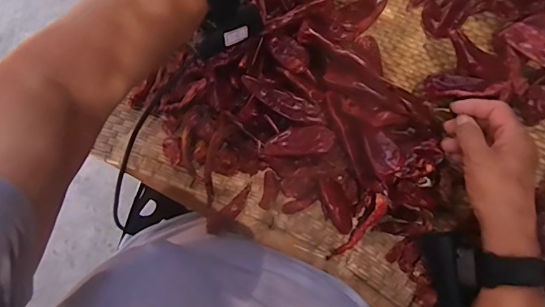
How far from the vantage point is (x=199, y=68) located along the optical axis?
1.559 feet

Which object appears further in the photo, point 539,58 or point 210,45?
point 539,58

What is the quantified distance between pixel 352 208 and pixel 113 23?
0.27 metres

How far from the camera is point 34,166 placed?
0.881ft

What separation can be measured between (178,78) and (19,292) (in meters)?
0.26

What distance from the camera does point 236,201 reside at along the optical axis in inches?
17.04

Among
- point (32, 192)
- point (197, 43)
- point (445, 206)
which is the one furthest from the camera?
point (445, 206)

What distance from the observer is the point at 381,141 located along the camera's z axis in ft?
1.43

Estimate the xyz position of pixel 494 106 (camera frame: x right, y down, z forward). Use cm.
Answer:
(21.1, -4.5, 41.6)

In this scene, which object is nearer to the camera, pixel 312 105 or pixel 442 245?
pixel 442 245

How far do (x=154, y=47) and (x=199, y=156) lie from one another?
5.56 inches

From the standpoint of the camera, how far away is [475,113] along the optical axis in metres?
0.43

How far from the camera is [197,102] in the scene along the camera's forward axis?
1.521ft

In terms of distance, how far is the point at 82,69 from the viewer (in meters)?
0.31

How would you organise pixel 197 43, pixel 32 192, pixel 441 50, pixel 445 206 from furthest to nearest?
pixel 441 50
pixel 445 206
pixel 197 43
pixel 32 192

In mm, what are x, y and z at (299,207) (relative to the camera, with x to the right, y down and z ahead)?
(27, 54, 440)

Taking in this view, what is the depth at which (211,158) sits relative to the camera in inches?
17.21

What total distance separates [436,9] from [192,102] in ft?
0.95

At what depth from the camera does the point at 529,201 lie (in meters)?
0.37

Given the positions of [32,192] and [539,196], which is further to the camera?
[539,196]

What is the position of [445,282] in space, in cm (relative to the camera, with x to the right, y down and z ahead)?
(15.7, 11.7, 39.8)

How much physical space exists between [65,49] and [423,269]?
35.9cm

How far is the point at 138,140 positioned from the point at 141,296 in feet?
0.64
